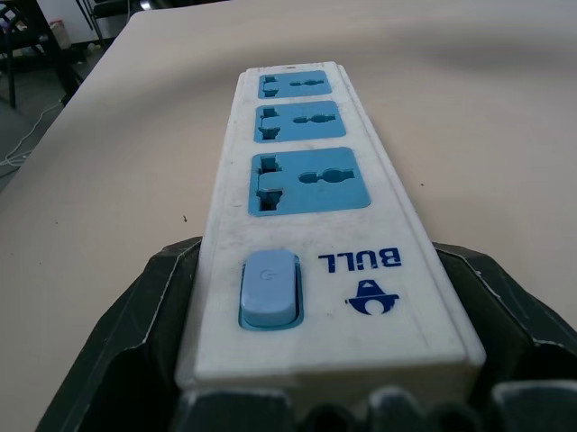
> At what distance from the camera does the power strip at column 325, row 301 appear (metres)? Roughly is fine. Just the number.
0.07
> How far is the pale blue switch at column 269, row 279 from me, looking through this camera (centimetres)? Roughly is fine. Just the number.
7
